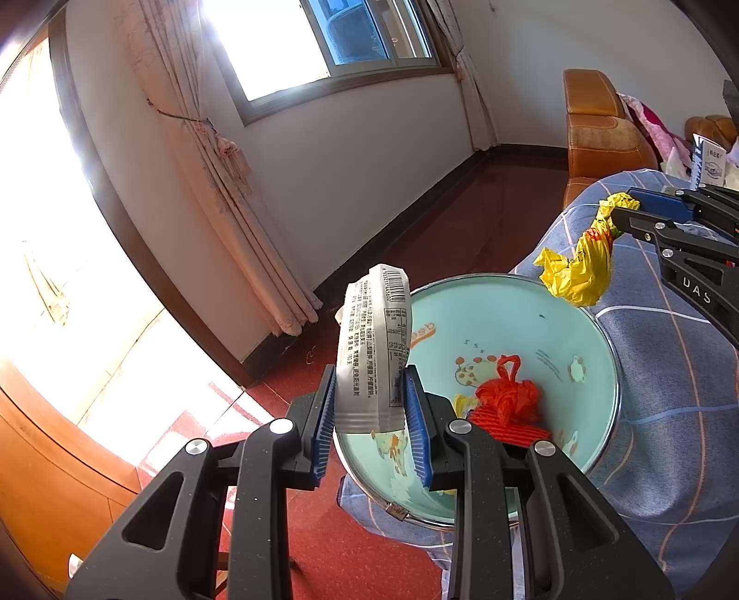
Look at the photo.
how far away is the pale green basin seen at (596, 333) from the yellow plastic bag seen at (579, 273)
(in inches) ~2.6 inches
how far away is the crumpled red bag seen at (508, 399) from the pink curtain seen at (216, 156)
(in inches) ~35.3 inches
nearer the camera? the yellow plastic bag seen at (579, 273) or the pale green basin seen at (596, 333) It's the yellow plastic bag.
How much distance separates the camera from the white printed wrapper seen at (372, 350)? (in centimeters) I'd say 11.7 centimeters.
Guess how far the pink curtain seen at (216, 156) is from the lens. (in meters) Looks like 0.667 meters.
